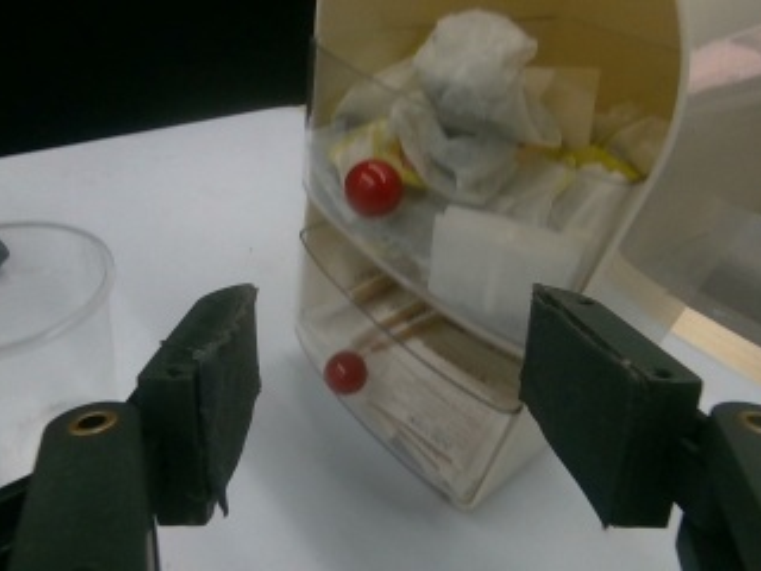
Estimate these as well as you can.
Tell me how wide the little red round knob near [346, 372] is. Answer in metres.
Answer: 0.017 m
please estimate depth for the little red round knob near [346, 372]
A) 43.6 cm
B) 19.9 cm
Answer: B
